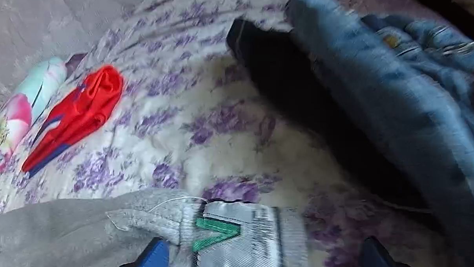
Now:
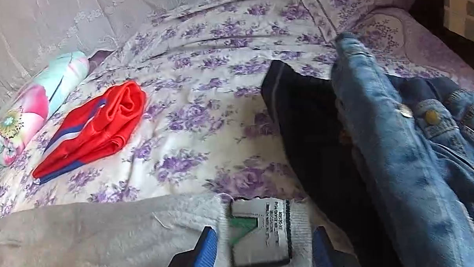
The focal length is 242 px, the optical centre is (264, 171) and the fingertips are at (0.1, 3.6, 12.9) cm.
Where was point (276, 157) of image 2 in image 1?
[247, 93]
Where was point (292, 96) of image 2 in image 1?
[254, 42]
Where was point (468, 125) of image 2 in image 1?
[431, 46]
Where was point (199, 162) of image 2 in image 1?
[176, 113]
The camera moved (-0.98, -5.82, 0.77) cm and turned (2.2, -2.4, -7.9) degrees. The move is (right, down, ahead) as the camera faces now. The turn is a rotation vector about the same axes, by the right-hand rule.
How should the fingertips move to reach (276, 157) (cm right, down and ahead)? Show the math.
Same point in image 1: (247, 93)
Lens distortion: small
Corrected for the turn = (247, 93) rotated by (-2.2, 2.4, 7.9) degrees = (267, 102)
Parallax in y = 102 - 157 = -55 px
Pixels from centre = 102 - 171 = -69 px
Depth = (focal length · move down - pixels from centre · move ahead) / parallax = (242 · (-5.82) - (-69) · 0.77) / (-55) = (-1408.44 - (-53.13)) / (-55) = -1355.31 / (-55) = 24.6 cm
Right of the camera = (x - centre x) · depth / focal length = (276 - 264) · 24.6 / 242 = 1.2 cm
Down from the camera = (y - centre y) · depth / focal length = (157 - 171) · 24.6 / 242 = -1.4 cm
From the fingertips = (right, down, depth) - fingertips = (1.2, -1.4, 24.6) - (0.1, 3.6, 12.9) = (1.1, -5.0, 11.7) cm
Would the fingertips close on that exact spot? no
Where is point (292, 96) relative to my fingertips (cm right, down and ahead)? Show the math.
Same point in image 1: (254, 42)
Lens distortion: too large to triangulate
Depth by eye ≈ 24.3 cm
Right of the camera ≈ 2.9 cm
Down from the camera ≈ -7.8 cm
From the fingertips = (right, down, depth) - fingertips = (2.9, -7.8, 24.3) - (0.1, 3.6, 12.9) = (2.8, -11.4, 11.4) cm
Would the fingertips close on that exact spot? no
